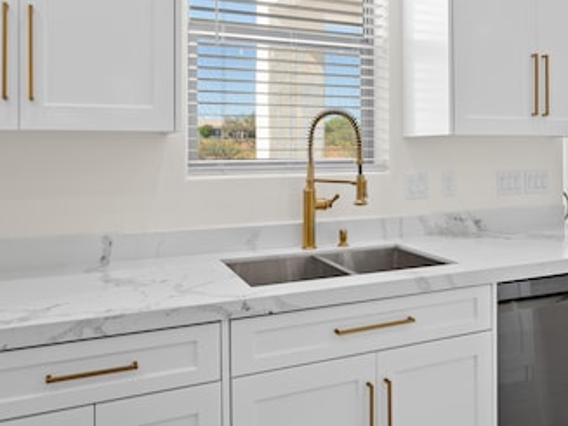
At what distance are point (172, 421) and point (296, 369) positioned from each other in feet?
1.13

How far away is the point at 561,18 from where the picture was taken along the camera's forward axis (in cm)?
232

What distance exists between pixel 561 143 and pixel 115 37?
2.24 meters

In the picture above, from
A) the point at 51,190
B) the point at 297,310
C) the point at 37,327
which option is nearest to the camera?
the point at 37,327

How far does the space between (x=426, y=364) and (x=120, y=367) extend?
0.90m

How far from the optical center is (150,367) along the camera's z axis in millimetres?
1501

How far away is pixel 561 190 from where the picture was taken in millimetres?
2847

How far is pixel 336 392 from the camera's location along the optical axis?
171 centimetres

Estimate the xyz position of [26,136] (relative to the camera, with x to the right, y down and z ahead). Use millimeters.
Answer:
(-833, -254, 1937)

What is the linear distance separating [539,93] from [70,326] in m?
1.94

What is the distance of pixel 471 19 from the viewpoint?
2.18 metres

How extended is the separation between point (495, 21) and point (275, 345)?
60.2 inches

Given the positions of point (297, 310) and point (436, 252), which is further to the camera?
point (436, 252)

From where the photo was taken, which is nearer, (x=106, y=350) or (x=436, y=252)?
(x=106, y=350)

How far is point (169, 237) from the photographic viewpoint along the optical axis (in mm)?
2125

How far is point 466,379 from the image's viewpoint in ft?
6.14

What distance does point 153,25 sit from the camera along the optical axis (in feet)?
5.68

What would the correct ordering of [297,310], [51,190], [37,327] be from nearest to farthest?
[37,327]
[297,310]
[51,190]

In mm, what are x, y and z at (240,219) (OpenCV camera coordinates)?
(-161, 21, 2249)

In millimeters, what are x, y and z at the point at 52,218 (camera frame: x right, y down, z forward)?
(-760, 11, 1995)

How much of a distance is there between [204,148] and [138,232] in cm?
40

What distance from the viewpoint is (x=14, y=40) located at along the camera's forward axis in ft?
5.25
